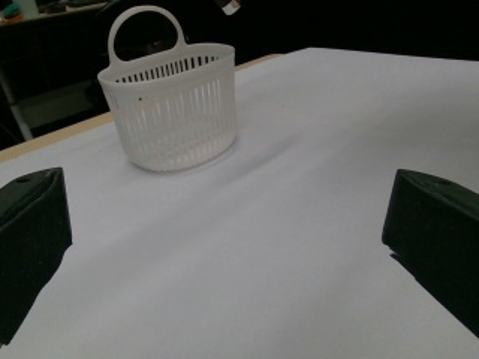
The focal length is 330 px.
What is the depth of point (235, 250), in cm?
22.7
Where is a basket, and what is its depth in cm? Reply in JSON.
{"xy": [169, 89], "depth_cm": 28.0}
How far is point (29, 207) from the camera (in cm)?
7.2
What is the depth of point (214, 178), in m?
0.31
